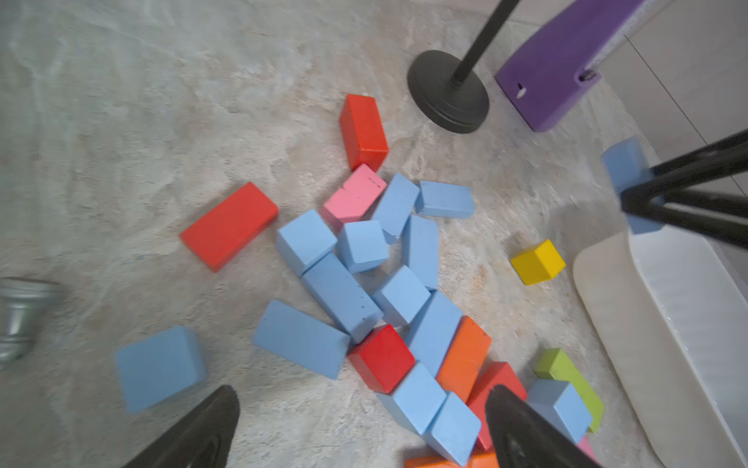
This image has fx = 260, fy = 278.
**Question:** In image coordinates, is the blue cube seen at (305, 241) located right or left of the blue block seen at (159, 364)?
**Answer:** Right.

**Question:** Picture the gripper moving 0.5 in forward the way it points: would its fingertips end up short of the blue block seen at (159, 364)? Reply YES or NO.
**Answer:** YES.

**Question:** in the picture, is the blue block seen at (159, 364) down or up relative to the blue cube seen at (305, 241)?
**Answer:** Down.

